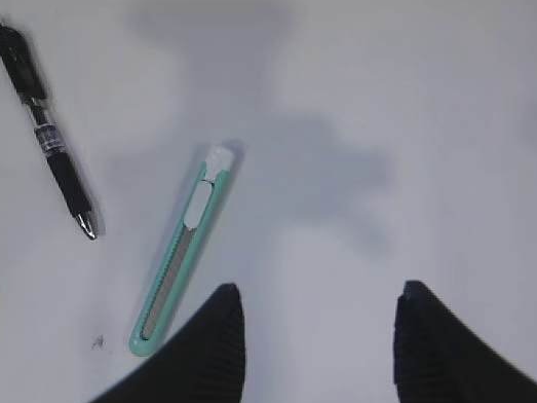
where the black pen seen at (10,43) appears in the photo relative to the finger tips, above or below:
above
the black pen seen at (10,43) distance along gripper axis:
21.6 cm
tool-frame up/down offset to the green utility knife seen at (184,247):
7.7 cm down
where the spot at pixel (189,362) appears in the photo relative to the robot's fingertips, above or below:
below
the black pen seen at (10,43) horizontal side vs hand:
left
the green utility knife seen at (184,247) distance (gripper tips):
18.8 cm
